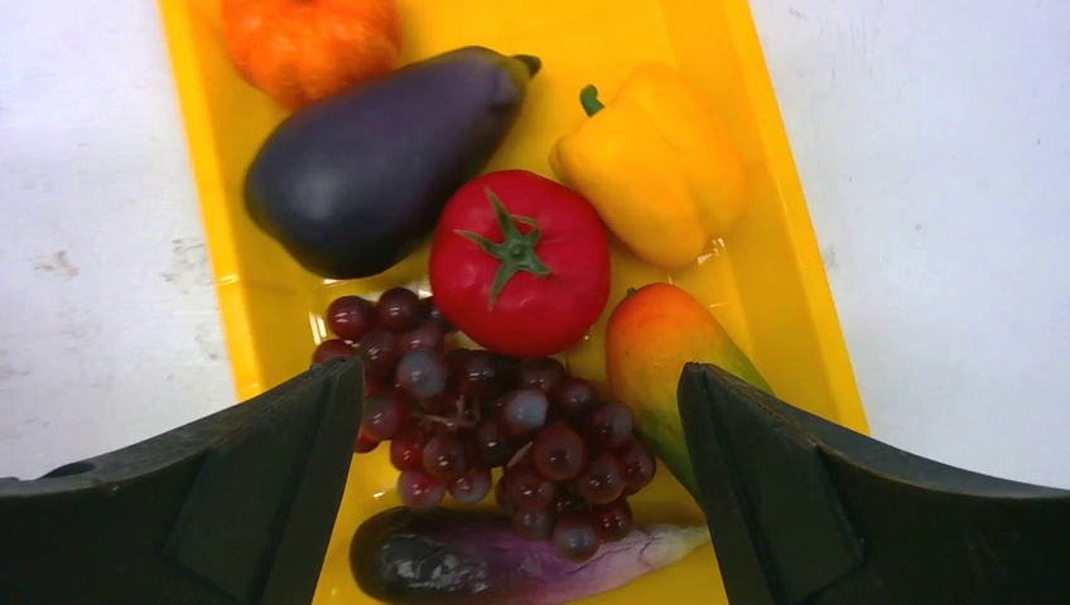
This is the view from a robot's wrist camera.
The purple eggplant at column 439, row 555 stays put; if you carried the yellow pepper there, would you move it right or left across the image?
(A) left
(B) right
A
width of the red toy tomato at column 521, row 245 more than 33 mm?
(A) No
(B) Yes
B
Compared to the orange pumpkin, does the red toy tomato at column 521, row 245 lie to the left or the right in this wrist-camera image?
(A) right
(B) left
A
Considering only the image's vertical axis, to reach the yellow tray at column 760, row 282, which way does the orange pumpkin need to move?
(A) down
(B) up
A
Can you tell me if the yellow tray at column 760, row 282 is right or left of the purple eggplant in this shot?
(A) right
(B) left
A
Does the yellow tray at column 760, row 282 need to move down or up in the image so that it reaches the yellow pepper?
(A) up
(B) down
A
